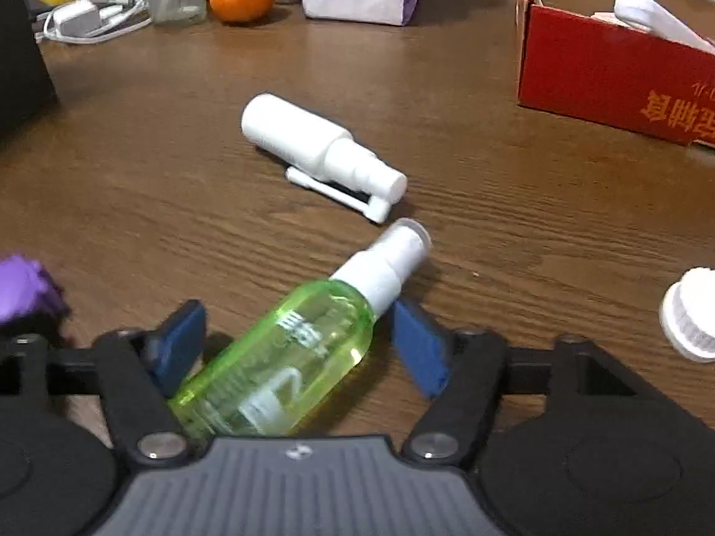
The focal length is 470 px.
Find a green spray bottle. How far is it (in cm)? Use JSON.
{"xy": [276, 373], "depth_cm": 11.0}
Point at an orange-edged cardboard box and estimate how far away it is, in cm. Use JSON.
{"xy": [591, 70], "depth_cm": 23.8}
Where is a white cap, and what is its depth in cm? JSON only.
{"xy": [691, 314], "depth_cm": 13.2}
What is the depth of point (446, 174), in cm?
23.4
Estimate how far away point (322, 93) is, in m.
0.310
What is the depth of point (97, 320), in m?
0.181
